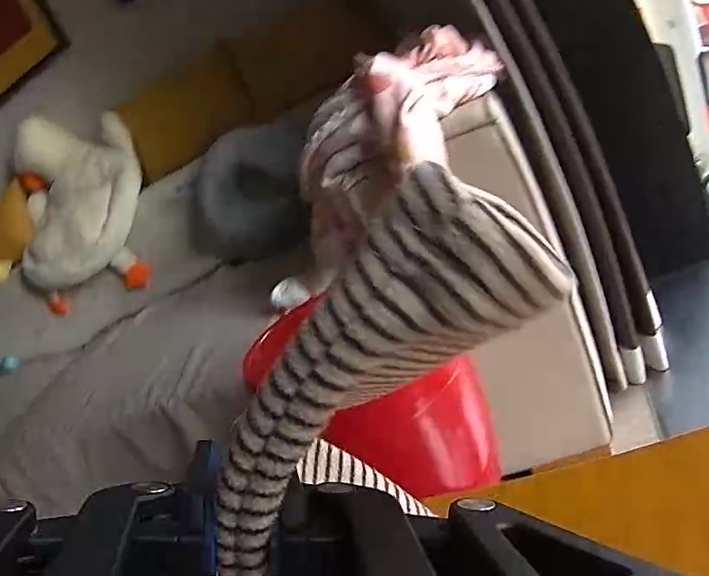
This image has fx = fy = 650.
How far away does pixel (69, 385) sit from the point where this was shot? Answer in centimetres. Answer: Around 136.6cm
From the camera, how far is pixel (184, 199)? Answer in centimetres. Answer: Around 160.0cm
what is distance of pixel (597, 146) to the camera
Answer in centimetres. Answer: Around 102.0cm
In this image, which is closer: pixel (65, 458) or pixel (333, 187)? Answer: Pixel (333, 187)
